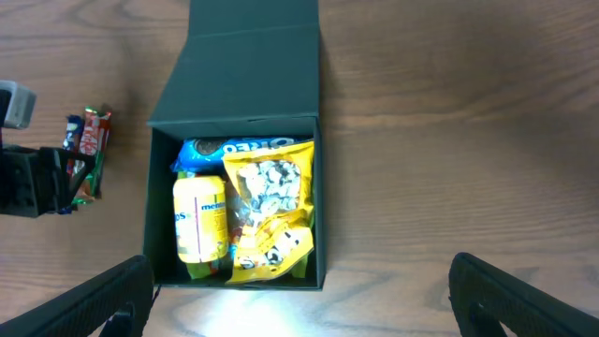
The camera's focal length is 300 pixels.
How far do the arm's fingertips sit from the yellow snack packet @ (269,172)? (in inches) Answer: 10.0
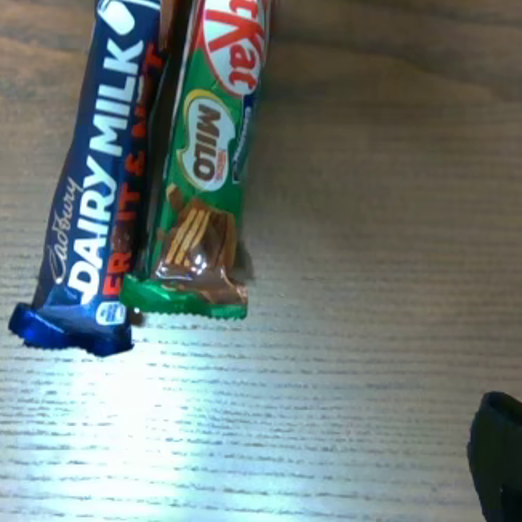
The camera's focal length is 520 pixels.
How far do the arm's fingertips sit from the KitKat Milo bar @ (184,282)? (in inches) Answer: 2.5
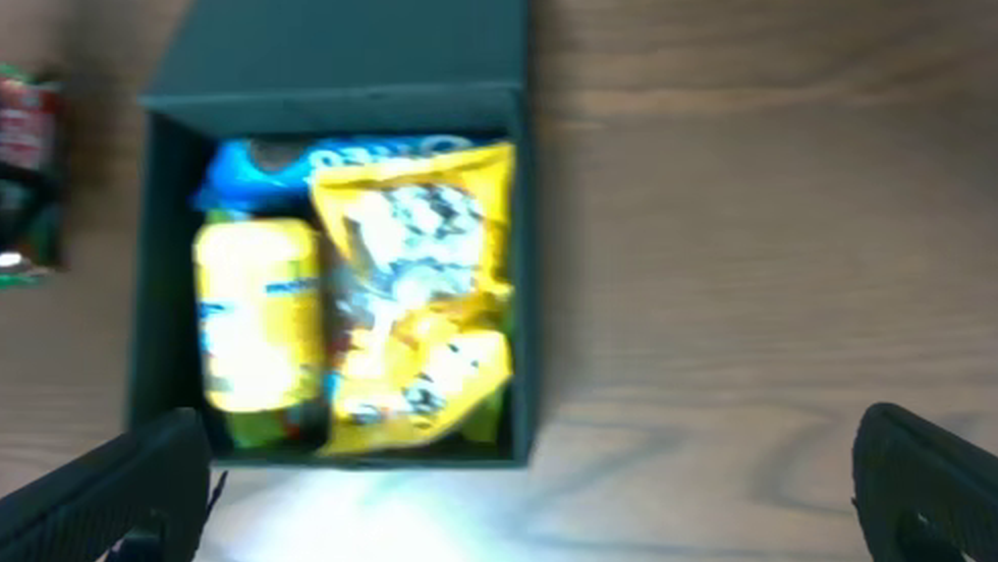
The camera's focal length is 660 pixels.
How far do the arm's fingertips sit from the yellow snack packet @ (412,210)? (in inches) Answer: 10.0
